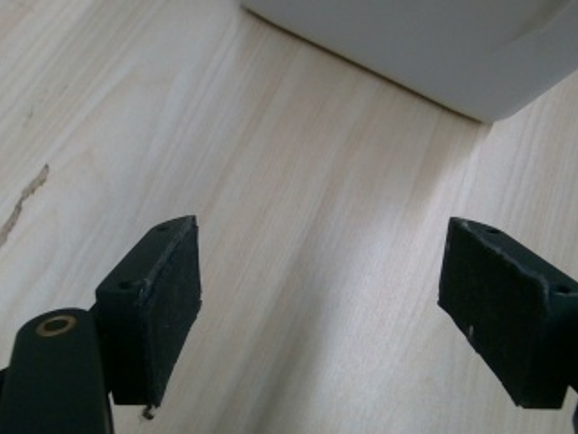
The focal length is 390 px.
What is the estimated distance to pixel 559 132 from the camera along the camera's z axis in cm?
21.5

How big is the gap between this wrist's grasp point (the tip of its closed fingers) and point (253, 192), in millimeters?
79

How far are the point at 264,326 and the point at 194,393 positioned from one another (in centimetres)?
3.9

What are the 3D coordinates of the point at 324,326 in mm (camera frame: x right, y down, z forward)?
(15, 48, 173)

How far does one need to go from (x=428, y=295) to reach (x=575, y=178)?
108 mm

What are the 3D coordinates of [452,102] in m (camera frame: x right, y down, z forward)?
(0.082, -0.058, 0.196)

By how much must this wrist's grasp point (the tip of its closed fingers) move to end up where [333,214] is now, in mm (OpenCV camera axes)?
(11, -8, 73)

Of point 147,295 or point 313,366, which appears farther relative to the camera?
point 313,366

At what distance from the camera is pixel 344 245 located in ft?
0.600

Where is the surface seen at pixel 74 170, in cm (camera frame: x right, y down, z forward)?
(-9.9, -2.1, 17.8)

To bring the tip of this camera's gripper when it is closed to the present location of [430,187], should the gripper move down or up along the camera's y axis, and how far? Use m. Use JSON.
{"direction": "up", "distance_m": 0.021}

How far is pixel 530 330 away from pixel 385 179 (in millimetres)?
126

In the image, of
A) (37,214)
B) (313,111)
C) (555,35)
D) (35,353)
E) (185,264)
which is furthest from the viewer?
(313,111)

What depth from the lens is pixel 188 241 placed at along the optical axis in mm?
93

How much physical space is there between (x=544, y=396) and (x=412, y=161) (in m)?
0.138

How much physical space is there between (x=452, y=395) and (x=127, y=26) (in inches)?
9.39

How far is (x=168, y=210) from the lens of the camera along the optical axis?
0.585 feet

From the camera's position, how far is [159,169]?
7.20 inches

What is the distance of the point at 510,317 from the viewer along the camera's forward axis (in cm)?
7.9

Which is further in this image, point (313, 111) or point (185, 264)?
point (313, 111)

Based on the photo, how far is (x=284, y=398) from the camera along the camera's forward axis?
0.163 metres

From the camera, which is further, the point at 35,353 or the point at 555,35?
the point at 555,35

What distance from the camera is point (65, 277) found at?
16.6 cm

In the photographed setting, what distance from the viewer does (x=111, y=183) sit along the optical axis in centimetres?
17.9

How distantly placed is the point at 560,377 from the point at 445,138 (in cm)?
15.1

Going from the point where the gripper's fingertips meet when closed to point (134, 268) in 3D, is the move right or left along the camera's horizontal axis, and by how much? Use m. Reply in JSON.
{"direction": "left", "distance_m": 0.039}

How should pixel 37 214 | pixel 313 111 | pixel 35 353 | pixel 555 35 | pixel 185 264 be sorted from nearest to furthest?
pixel 35 353 < pixel 185 264 < pixel 555 35 < pixel 37 214 < pixel 313 111
